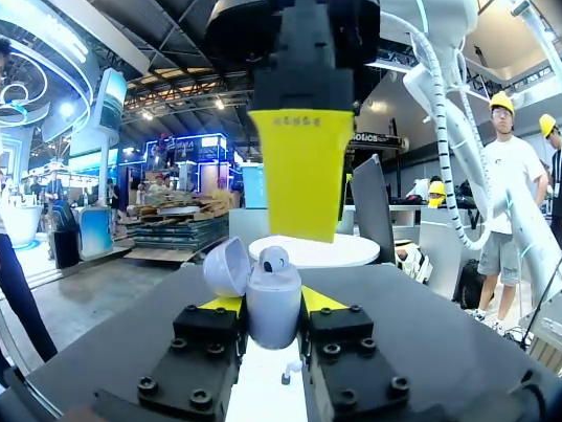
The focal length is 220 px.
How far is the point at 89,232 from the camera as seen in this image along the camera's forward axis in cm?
216.6

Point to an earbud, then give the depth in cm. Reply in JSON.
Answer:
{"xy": [275, 259], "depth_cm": 9.9}

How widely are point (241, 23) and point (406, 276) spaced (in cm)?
64.2

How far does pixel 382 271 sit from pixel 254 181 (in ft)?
3.51

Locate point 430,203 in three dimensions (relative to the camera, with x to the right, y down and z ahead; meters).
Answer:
(1.509, -0.063, 1.850)

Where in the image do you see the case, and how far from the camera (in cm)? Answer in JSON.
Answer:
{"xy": [273, 306], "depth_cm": 8.6}

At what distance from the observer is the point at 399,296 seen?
16.27 inches

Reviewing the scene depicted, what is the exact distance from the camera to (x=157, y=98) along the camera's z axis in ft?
17.09

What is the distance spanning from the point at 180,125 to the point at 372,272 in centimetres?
697.2

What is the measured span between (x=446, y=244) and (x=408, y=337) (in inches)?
73.16

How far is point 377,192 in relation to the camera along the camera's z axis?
100.6 cm

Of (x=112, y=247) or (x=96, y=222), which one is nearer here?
(x=96, y=222)

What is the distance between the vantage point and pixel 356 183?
132.9 centimetres

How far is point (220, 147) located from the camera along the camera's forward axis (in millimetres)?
5906

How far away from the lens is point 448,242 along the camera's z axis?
155.6cm

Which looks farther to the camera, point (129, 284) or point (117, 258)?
point (117, 258)

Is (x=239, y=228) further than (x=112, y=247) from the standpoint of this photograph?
No

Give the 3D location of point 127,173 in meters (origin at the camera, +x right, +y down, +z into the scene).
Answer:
(-4.597, -1.104, 5.367)

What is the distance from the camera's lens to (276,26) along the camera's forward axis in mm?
98
